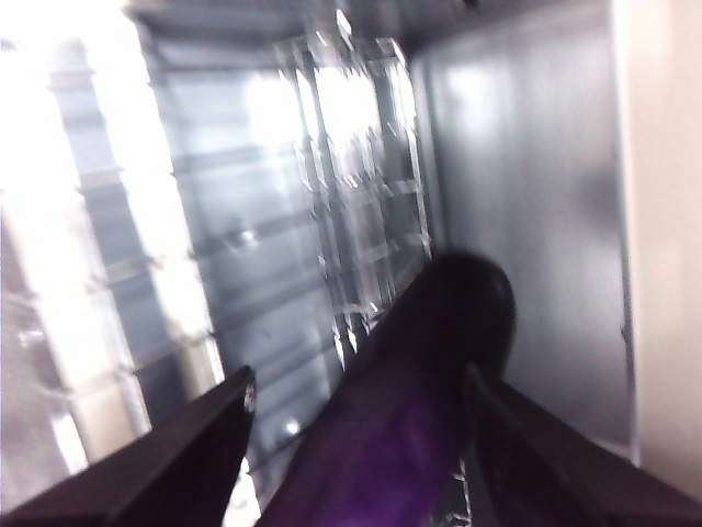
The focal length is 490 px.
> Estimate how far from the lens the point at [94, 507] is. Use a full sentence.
The estimated depth of the point at [94, 507] from the camera is 0.067 metres.
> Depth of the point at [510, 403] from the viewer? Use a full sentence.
The camera sees the point at [510, 403] at a depth of 0.098 metres.
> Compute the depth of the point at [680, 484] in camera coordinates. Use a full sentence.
The distance from the camera to the point at [680, 484] comes out to 0.097 metres.
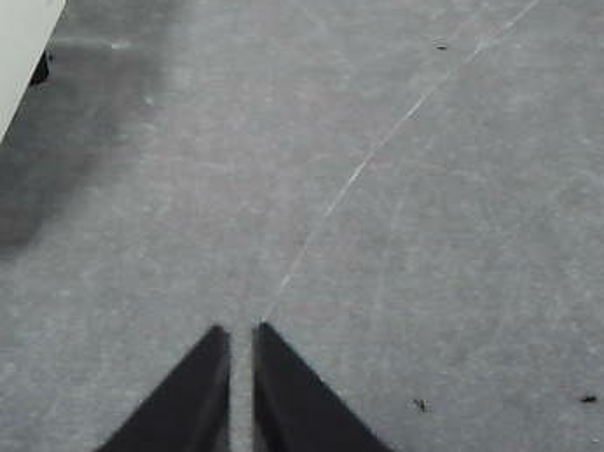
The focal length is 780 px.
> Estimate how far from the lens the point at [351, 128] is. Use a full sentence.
The estimated depth of the point at [351, 128] from the camera is 0.385 metres.
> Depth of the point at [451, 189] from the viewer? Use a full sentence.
The camera sees the point at [451, 189] at a depth of 0.348 metres.
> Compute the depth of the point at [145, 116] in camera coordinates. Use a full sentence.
The distance from the camera to the point at [145, 116] comes out to 0.393 metres.
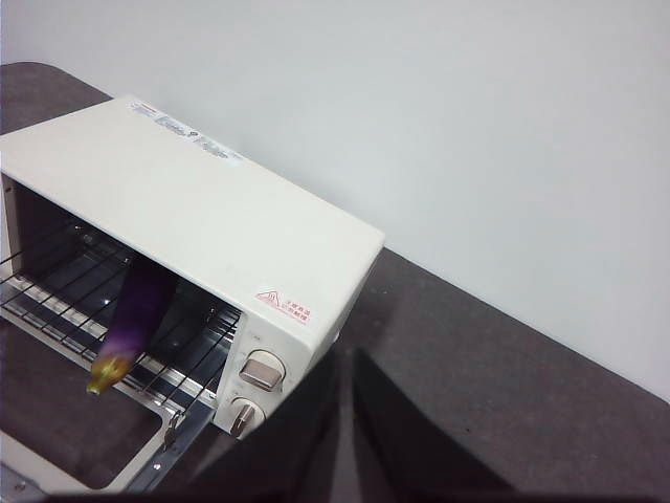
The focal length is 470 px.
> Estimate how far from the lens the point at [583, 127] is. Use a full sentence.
The estimated depth of the point at [583, 127] from the camera is 0.663 metres.
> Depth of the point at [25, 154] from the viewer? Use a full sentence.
The camera sees the point at [25, 154] at a depth of 0.429 metres.
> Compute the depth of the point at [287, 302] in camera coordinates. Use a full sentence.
The distance from the camera to the point at [287, 302] comes out to 0.407 metres.
